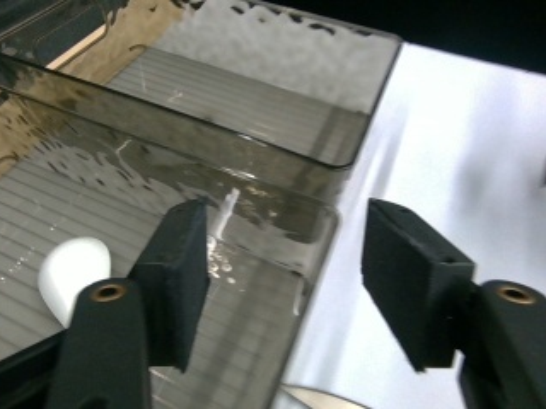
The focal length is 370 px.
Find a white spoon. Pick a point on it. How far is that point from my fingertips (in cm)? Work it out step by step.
Where the fingertips would meet: at (285, 229), depth ≈ 11.4 cm
White spoon: at (72, 270), depth ≈ 21.8 cm
Ahead = object depth - fingertip depth = 21.8 - 11.4 = 10.4 cm
Right of the fingertips ≈ -11.7 cm
Down from the fingertips ≈ 3.1 cm
Straight-line distance = √(ahead² + right² + down²) = √(10.4² + (-11.7)² + 3.1²) = 16.0 cm
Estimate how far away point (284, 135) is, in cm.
31.8
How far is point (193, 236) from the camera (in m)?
0.085
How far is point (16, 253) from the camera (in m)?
0.241
